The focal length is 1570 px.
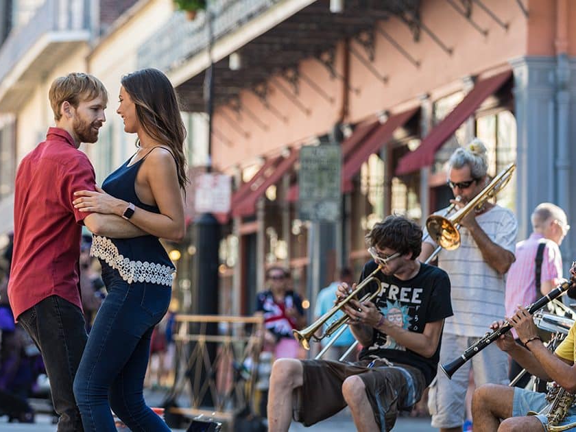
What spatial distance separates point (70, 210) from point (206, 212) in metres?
12.4

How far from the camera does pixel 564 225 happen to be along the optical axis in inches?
409

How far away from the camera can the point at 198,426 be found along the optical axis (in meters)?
6.93

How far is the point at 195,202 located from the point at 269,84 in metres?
4.49

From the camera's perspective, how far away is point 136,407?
256 inches

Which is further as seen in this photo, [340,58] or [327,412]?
[340,58]

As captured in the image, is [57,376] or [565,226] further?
[565,226]

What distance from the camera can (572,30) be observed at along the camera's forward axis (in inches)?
565

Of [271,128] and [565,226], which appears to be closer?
[565,226]

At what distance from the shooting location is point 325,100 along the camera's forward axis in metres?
21.4

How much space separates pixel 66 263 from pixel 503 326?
1.91 meters

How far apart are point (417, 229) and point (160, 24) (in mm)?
23364

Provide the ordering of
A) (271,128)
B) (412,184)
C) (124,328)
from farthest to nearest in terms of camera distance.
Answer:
1. (271,128)
2. (412,184)
3. (124,328)

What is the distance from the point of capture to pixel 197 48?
74.3ft

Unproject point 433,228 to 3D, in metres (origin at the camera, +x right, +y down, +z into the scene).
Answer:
(0.80, 0.07, 8.65)

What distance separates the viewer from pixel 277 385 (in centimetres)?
755

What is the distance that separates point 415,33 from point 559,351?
11.0 meters

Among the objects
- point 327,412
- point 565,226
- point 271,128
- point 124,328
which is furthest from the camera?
point 271,128

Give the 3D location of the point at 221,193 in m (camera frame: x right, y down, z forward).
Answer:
(-0.80, -0.27, 19.00)

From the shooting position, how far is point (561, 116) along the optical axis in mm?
14215

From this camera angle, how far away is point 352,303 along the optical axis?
7.54 metres

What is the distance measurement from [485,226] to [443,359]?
0.79m

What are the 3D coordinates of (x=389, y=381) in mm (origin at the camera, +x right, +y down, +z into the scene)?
(488, 794, 7513)
